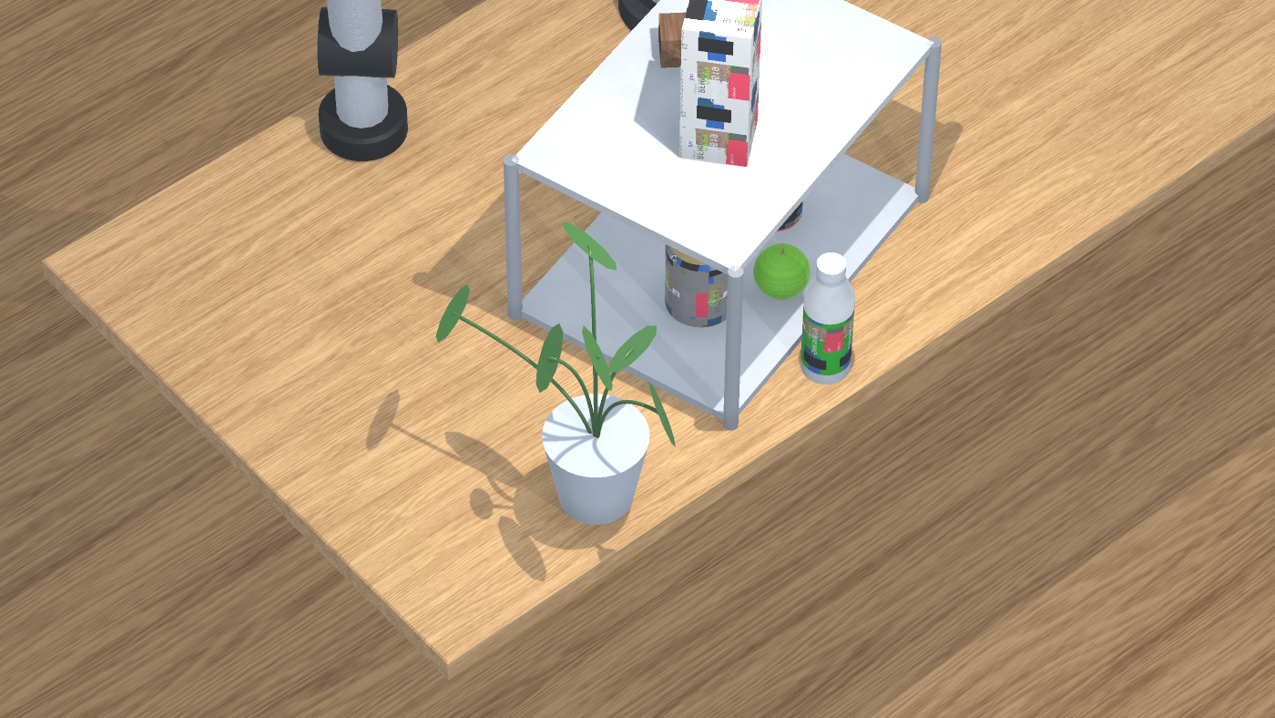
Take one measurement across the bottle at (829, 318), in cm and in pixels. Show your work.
True size ≈ 5.0 cm
Opposite edges: (803, 317), (852, 319)
Apparent size = √((852 − 803)² + (319 − 317)²) = 49 px
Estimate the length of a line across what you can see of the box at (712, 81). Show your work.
True size ≈ 7.7 cm
Opposite edges: (680, 80), (759, 83)
Apparent size = √((759 − 680)² + (83 − 80)²) = 79 px
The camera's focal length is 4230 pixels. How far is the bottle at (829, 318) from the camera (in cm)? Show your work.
Distance from the camera = focal length × true size / apparent size = 4230 × 5.0 / 49 = 431.6 cm
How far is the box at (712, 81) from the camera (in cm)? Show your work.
Distance from the camera = focal length × true size / apparent size = 4230 × 7.7 / 79 = 412.3 cm
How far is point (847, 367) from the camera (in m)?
4.370
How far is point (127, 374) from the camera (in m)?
5.216
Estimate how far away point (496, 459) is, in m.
4.306
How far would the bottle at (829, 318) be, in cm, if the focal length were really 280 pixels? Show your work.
Distance from the camera = focal length × true size / apparent size = 280 × 5.0 / 49 = 28.6 cm
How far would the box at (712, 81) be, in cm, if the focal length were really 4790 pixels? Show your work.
Distance from the camera = focal length × true size / apparent size = 4790 × 7.7 / 79 = 466.9 cm
